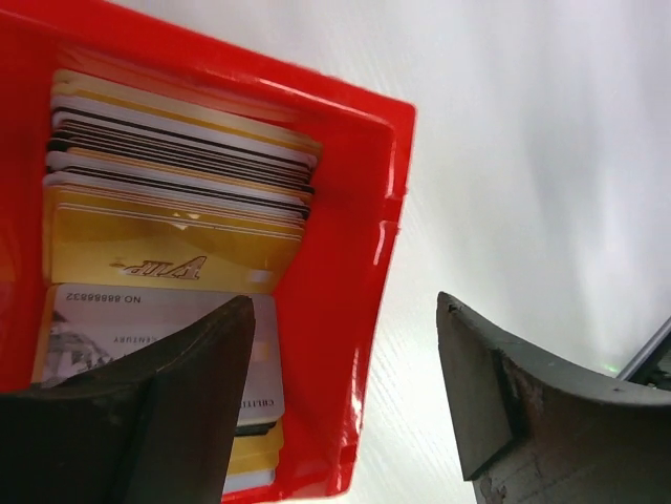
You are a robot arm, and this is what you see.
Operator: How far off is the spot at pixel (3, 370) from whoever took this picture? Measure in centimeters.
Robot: The depth is 12.8 centimeters.
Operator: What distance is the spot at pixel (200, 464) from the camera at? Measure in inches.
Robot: Somewhere near 3.8 inches.
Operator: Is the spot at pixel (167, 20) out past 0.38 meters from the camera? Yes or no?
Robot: no
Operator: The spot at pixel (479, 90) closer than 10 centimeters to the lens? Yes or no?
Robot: no
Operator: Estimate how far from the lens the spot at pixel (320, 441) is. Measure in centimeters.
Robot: Somewhere near 15.4 centimeters.
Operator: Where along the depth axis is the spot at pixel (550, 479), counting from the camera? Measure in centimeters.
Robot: 6.8 centimeters or so.
